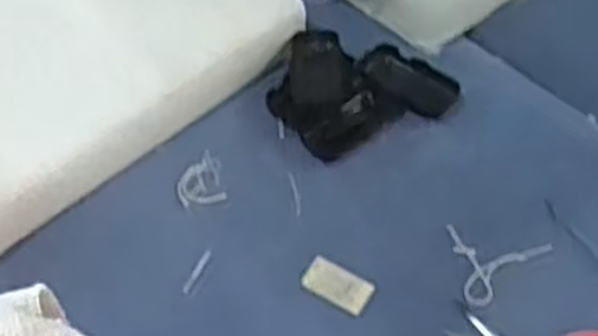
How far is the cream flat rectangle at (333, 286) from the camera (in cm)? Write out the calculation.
Opposite edges: (306, 268), (369, 302)
Actual size: about 6.6 cm
Apparent size = sqrt((369 - 306)^2 + (302 - 268)^2) = 72 px
Focal length: about 920 px
Distance from the camera = focal length * actual size / apparent size = 920 * 6.6 / 72 = 84.3 cm
